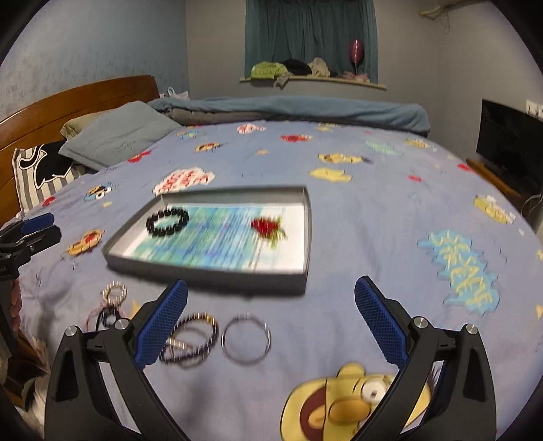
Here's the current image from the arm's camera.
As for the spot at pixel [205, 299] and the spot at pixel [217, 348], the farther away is the spot at pixel [205, 299].
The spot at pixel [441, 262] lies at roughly 21.1cm from the camera.
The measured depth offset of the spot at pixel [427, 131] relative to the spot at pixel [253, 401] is 74.0cm.
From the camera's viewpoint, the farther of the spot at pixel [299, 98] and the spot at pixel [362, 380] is the spot at pixel [299, 98].
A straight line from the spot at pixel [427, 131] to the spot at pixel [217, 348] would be 135.2cm long.
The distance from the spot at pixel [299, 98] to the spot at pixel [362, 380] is 127.5cm.
